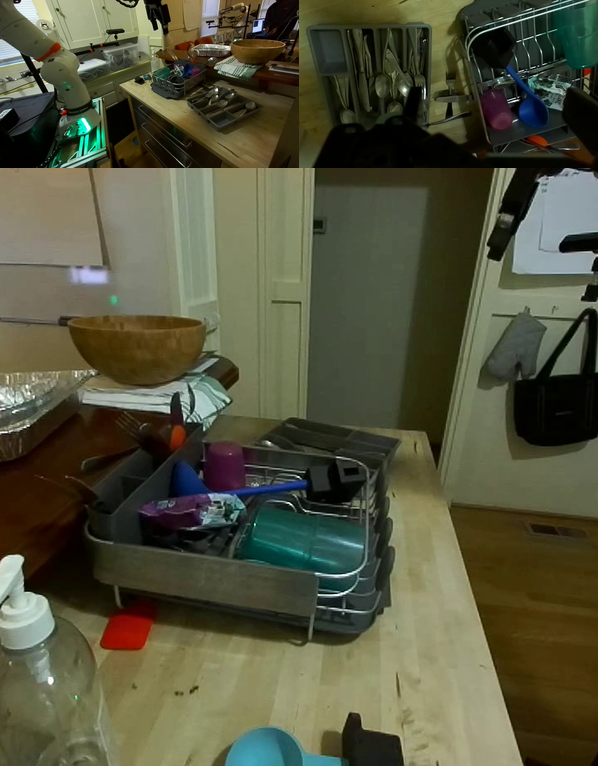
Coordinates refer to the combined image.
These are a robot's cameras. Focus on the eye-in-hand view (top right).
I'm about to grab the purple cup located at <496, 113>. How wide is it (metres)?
Around 0.07 m across.
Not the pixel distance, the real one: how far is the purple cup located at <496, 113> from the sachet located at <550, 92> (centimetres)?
Roughly 14 cm in a straight line.
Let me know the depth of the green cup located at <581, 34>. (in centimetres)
About 53 cm from the camera.
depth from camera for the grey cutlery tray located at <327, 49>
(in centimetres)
The grey cutlery tray located at <327, 49> sits about 60 cm away.
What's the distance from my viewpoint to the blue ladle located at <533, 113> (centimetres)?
I'd say 68 cm.
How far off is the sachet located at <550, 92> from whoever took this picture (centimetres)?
Close to 64 cm.
